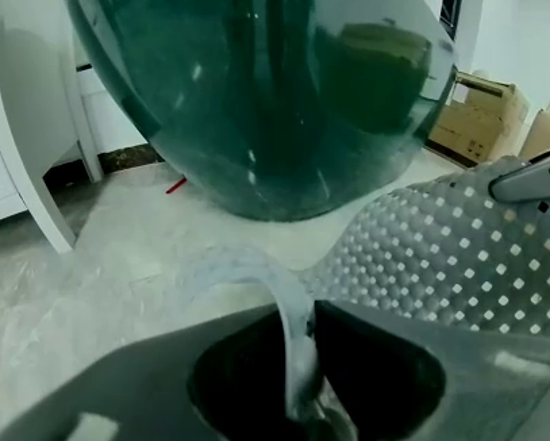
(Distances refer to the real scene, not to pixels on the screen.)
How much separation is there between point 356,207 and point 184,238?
513 millimetres

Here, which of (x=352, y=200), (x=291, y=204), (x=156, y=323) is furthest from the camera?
(x=352, y=200)

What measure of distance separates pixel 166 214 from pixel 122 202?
210 mm

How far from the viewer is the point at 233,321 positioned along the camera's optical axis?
90 mm

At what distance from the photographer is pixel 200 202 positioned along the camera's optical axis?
2.089 ft

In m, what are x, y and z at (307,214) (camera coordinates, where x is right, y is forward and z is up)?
(0.088, 0.550, 0.016)

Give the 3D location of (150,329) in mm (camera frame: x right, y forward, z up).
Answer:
(-236, 344, -206)

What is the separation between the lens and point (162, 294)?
1.318 ft

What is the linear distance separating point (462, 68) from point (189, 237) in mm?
2187

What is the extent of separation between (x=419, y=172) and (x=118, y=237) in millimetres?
1246

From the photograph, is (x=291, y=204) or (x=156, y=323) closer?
(x=156, y=323)

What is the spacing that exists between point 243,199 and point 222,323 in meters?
0.397

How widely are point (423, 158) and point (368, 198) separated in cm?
72.0

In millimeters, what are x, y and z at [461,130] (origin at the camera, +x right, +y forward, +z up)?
(1142, 877, 543)

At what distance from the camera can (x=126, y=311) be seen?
0.365 meters

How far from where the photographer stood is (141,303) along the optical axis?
0.381 metres

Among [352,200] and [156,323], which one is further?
[352,200]

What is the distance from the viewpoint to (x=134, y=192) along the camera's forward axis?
675 millimetres

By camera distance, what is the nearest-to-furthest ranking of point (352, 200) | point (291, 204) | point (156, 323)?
point (156, 323) → point (291, 204) → point (352, 200)

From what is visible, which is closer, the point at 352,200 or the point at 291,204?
the point at 291,204

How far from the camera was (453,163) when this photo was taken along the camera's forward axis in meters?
0.996

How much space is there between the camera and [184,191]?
0.683 m

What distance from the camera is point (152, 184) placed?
71.6 centimetres
